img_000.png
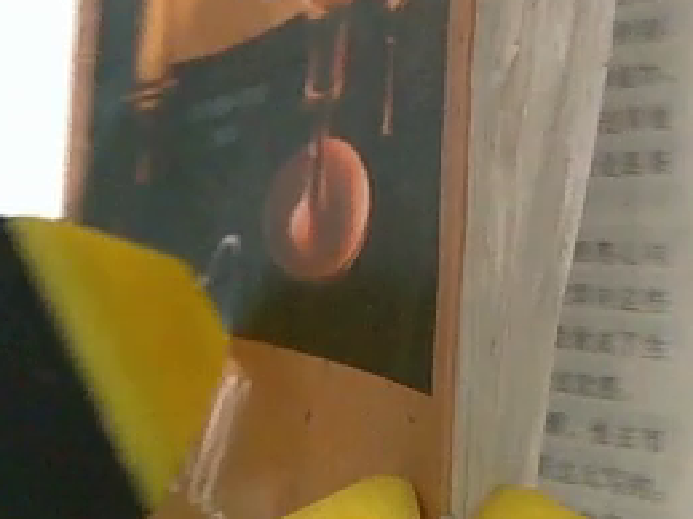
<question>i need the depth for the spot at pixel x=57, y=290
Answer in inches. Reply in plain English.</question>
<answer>It's about 4.6 inches away.</answer>
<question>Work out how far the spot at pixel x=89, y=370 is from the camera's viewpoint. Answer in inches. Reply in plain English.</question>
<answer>Looks like 4.6 inches.</answer>
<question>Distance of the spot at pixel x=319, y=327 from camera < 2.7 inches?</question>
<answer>no</answer>
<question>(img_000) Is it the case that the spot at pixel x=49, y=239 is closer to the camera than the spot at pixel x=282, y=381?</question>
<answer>yes</answer>
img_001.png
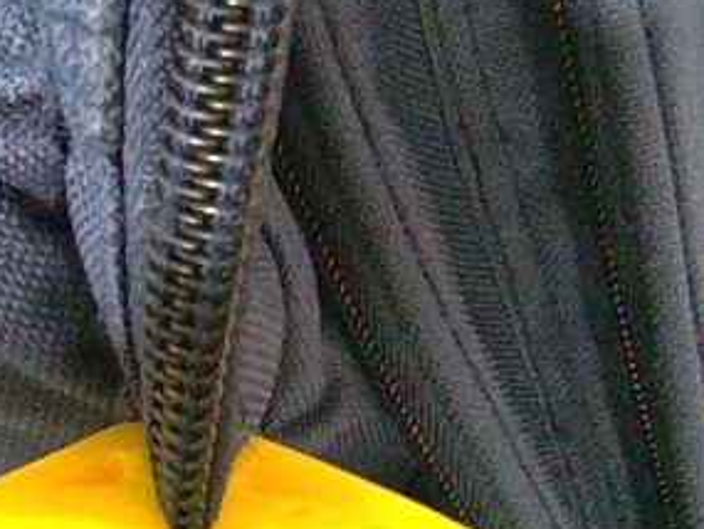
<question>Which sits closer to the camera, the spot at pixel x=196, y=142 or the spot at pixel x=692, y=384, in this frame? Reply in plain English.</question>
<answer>The spot at pixel x=196, y=142, I think.</answer>
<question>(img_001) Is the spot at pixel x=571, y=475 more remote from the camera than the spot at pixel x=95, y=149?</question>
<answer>yes</answer>
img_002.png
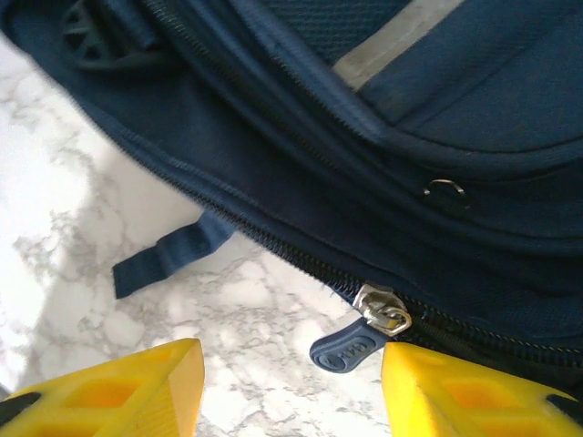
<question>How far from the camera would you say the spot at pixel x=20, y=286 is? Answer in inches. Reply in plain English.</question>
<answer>That's 12.1 inches.</answer>
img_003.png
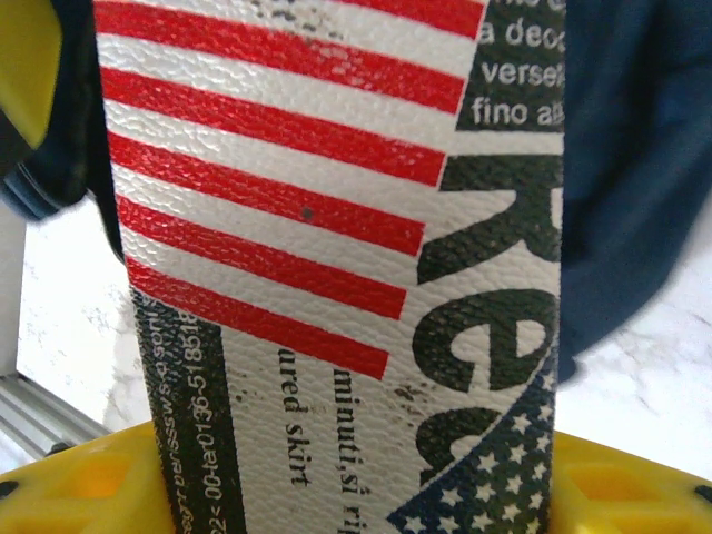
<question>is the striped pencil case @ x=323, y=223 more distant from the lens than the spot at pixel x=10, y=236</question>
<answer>no</answer>
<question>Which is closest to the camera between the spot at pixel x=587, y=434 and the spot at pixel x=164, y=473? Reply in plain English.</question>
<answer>I'd say the spot at pixel x=164, y=473.</answer>
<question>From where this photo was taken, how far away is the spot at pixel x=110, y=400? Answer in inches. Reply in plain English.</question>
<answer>About 18.0 inches from the camera.</answer>
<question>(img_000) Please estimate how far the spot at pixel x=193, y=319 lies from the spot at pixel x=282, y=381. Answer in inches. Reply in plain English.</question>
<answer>It's about 0.7 inches.</answer>
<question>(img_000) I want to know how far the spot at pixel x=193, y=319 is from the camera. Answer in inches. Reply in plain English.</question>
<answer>Roughly 5.4 inches from the viewpoint.</answer>
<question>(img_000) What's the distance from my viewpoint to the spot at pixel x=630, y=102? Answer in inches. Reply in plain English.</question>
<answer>Depth: 5.6 inches.</answer>
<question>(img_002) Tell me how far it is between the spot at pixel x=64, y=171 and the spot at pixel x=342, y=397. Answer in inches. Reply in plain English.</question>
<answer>Best guess: 11.3 inches.</answer>
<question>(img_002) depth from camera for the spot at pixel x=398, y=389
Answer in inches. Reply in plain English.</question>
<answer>I'd estimate 3.2 inches.</answer>
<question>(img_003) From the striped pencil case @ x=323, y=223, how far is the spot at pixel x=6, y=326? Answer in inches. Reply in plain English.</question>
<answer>I get 30.0 inches.</answer>
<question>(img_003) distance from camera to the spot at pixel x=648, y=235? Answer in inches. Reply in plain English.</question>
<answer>The camera is 7.7 inches from the spot at pixel x=648, y=235.</answer>
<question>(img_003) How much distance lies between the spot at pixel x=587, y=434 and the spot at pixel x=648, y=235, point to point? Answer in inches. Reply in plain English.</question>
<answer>Best guess: 4.0 inches.</answer>
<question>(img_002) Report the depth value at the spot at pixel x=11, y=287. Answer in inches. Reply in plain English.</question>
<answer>Estimated at 12.4 inches.</answer>
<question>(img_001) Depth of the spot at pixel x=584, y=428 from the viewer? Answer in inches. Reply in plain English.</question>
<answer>Maybe 5.4 inches.</answer>
